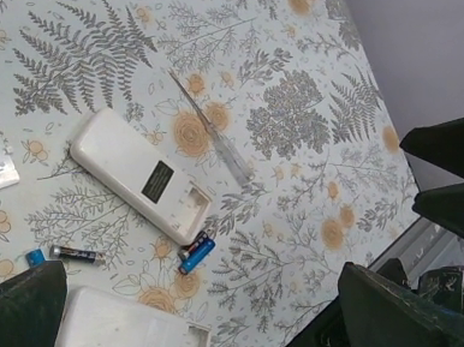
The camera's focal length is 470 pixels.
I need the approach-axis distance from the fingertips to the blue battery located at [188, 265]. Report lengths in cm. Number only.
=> 15.2
